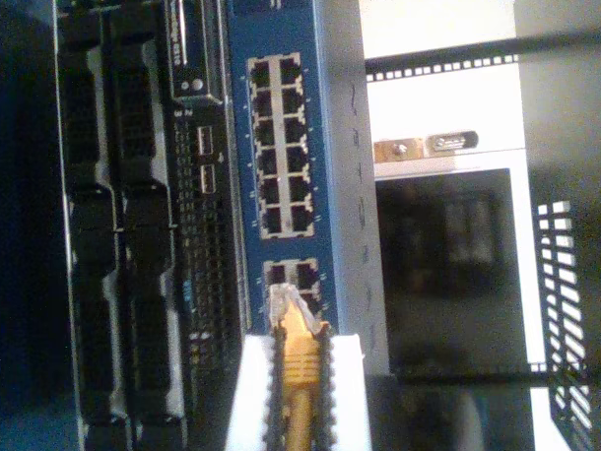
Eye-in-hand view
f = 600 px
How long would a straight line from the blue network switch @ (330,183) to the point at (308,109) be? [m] Around 0.037 m.
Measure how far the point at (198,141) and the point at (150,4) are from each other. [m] Around 0.067 m.
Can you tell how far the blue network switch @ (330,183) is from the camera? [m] Around 0.287 m.
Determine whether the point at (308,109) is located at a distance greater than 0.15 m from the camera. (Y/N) Y.
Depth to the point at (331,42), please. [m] Around 0.316 m.
